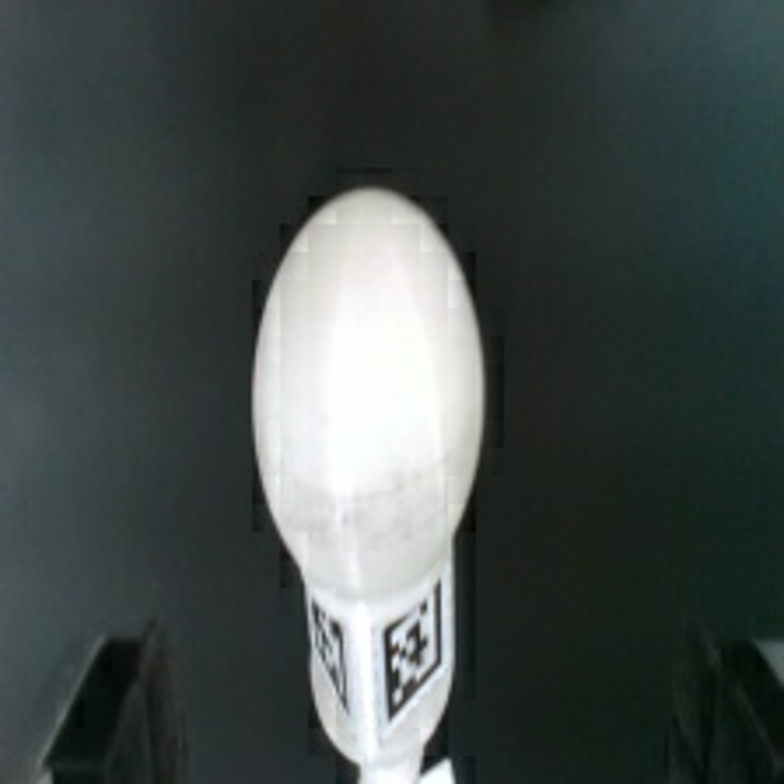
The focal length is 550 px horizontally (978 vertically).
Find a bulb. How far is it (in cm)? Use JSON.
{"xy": [369, 351], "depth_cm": 12.4}
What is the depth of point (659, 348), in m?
0.212
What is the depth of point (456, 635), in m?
0.213
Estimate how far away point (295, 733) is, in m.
0.202
